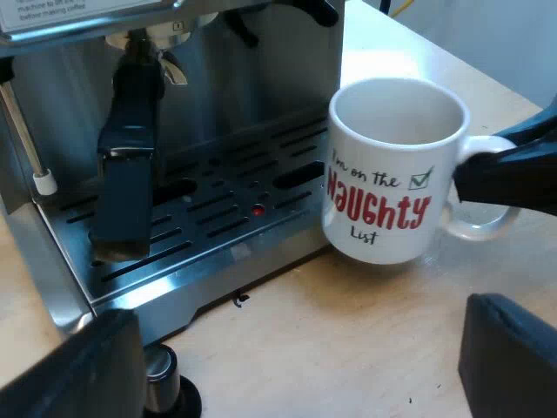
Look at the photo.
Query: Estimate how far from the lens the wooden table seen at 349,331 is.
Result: 15.9 in
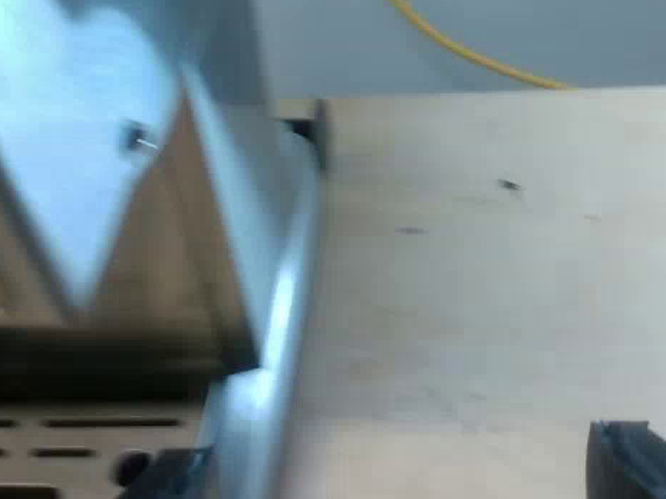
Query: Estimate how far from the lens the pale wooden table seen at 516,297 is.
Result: 20.4 in
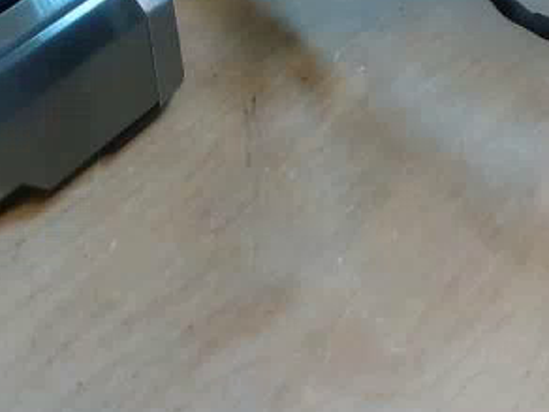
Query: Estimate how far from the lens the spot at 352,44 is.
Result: 18.1 in
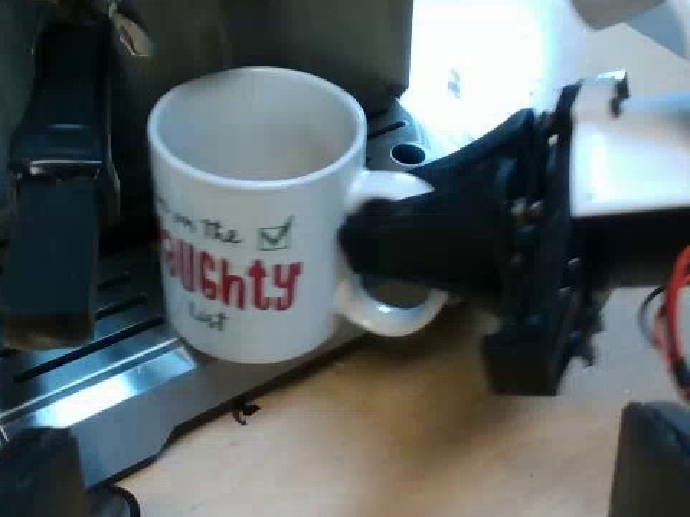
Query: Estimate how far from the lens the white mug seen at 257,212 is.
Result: 11.8 in
